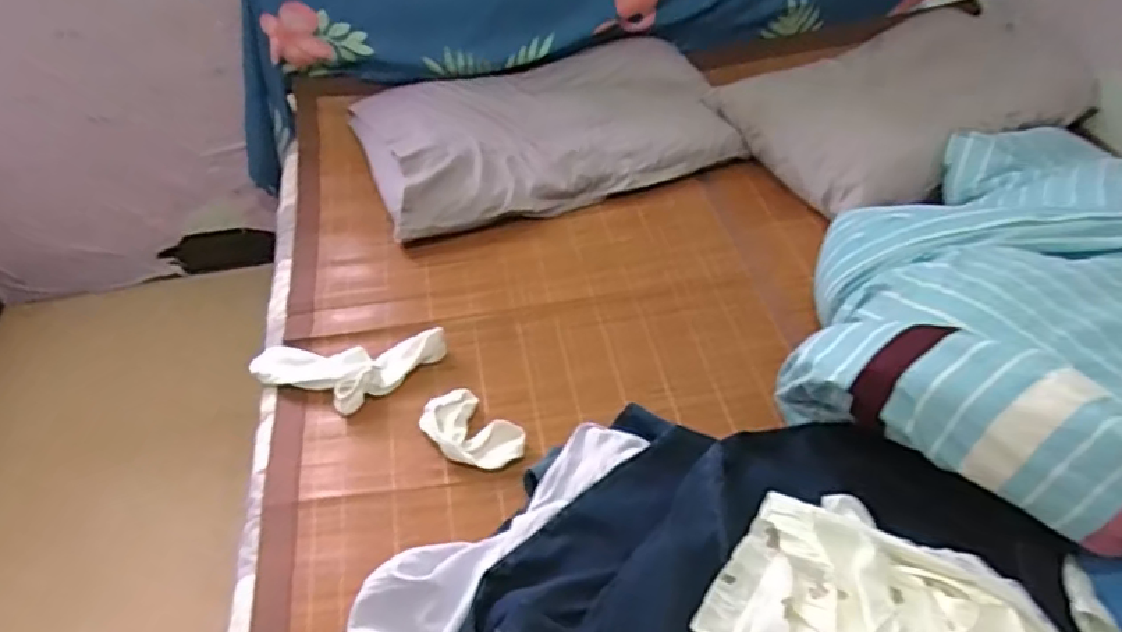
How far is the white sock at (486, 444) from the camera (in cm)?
102.5
